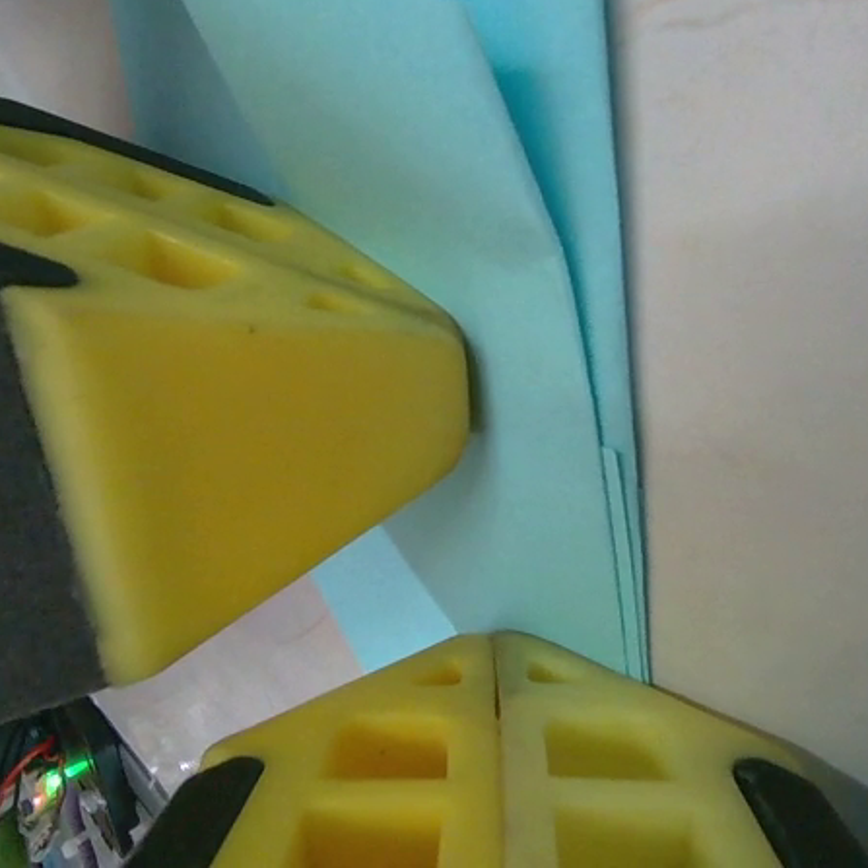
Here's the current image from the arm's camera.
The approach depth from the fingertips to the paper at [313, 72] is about 0.023 meters.
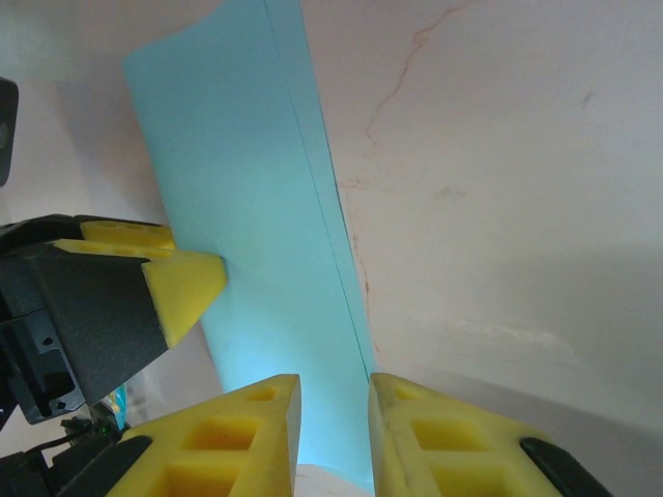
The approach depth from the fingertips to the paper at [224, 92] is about 0.102 meters.
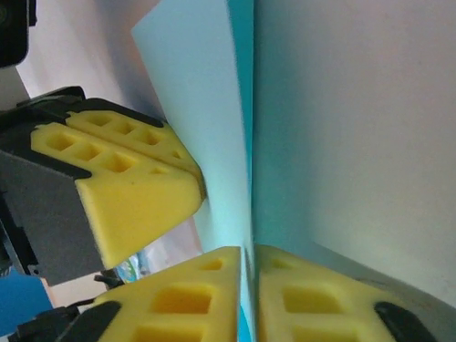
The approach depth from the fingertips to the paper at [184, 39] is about 0.050 meters.
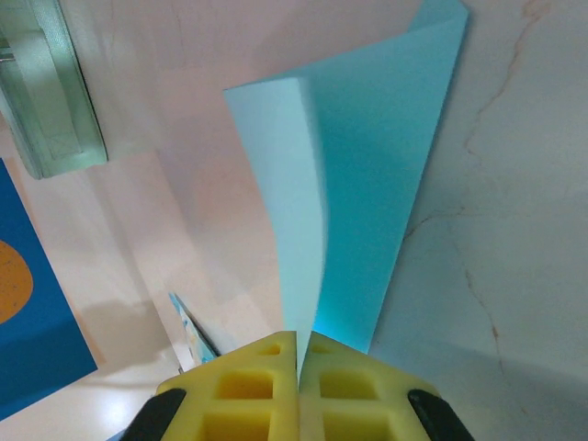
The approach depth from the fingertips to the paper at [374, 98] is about 0.031 meters.
